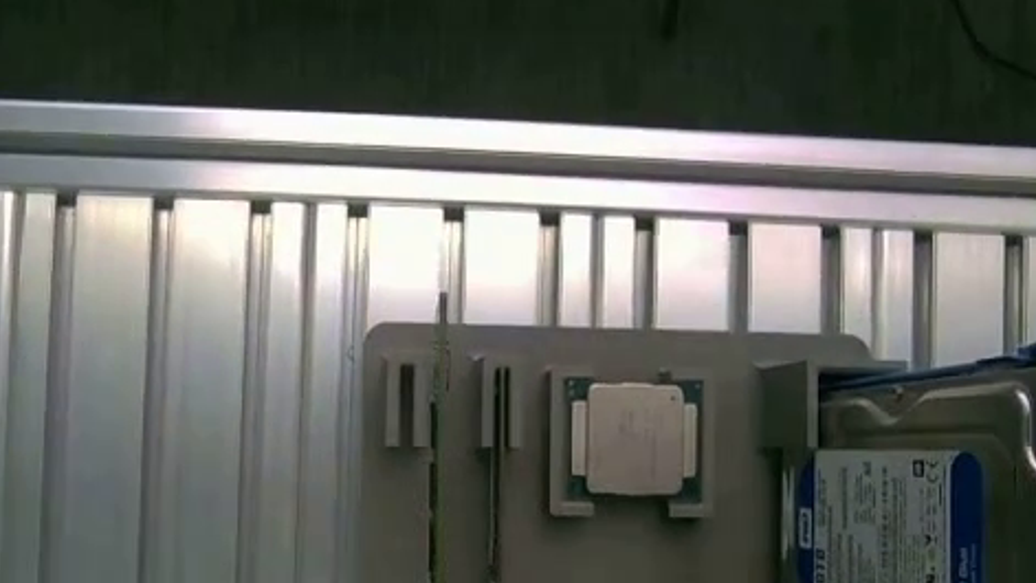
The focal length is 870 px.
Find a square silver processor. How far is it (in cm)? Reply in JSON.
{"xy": [638, 456], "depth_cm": 33.4}
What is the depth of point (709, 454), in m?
0.337
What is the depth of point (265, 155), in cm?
36.1
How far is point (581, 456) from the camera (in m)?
0.335
